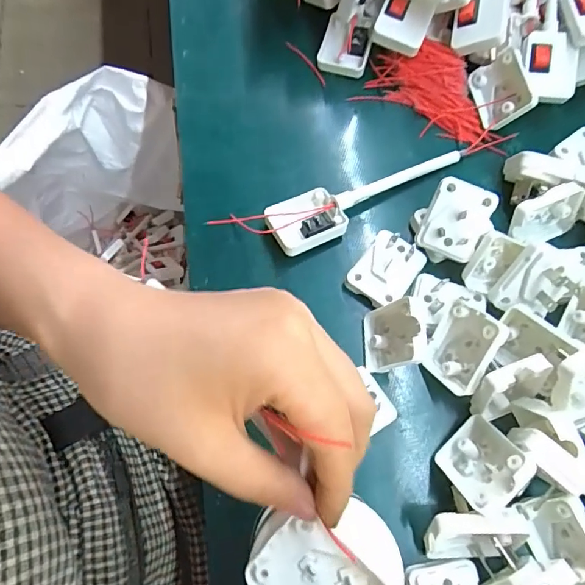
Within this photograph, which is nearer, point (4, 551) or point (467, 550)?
point (4, 551)

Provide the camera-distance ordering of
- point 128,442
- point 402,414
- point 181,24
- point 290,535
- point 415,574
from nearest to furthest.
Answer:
point 290,535 < point 415,574 < point 402,414 < point 128,442 < point 181,24

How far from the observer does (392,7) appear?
35.2cm

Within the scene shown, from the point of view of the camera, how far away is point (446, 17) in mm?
377

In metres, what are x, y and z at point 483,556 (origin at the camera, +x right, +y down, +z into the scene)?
(0.106, 0.146, 0.261)

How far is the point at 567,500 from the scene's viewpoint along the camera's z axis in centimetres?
24.5

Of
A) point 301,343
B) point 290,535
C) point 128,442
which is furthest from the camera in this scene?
point 128,442

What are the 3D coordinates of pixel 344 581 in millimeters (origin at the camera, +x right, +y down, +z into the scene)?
(22, 121, 197)

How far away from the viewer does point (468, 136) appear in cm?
35.5

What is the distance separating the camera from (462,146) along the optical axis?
0.35 meters

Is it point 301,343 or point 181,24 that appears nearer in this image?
point 301,343

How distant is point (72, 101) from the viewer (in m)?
0.49

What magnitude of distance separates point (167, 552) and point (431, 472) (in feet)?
0.62

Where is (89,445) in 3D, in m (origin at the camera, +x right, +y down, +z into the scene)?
(-0.132, 0.100, 0.306)

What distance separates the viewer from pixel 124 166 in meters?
0.56

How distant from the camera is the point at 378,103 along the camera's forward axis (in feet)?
1.21

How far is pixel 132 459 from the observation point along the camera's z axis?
1.086 feet

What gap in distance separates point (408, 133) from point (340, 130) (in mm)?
52

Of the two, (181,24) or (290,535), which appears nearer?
(290,535)

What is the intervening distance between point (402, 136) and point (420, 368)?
176 mm

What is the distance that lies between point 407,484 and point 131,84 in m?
0.46

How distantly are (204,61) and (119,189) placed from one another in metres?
0.29

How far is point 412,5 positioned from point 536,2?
10.1cm
